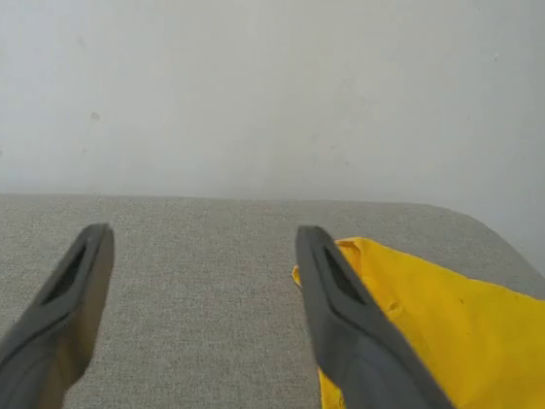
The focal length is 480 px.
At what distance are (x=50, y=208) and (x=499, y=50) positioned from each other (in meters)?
0.520

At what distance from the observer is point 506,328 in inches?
12.76

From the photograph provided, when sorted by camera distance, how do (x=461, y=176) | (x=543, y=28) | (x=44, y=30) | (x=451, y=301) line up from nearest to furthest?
(x=451, y=301) → (x=44, y=30) → (x=543, y=28) → (x=461, y=176)

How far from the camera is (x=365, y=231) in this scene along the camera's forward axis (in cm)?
47.3

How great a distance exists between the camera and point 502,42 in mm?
563

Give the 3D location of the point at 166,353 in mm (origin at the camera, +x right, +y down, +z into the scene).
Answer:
(-67, 94, 301)

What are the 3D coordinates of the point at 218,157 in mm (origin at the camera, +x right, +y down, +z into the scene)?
(-70, -60, 604)

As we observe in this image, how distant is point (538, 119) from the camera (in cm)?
62.5

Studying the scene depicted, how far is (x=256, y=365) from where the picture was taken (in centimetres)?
30.6

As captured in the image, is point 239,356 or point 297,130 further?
point 297,130

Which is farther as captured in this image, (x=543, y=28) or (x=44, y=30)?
(x=543, y=28)

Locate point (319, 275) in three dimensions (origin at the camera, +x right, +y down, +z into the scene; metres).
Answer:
(0.009, 0.013, 0.093)

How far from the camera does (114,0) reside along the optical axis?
480 mm

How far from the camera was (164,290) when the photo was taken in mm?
350

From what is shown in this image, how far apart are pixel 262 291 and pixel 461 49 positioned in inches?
15.08

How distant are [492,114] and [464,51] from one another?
0.094 meters

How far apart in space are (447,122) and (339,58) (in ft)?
0.541

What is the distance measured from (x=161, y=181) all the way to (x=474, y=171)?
1.340ft

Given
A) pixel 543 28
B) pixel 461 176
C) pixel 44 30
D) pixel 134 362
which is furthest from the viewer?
pixel 461 176

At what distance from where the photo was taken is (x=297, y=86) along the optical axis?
564 mm

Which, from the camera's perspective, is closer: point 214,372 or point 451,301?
point 214,372

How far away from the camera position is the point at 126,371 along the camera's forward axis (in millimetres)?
284

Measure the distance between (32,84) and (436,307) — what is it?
18.68 inches
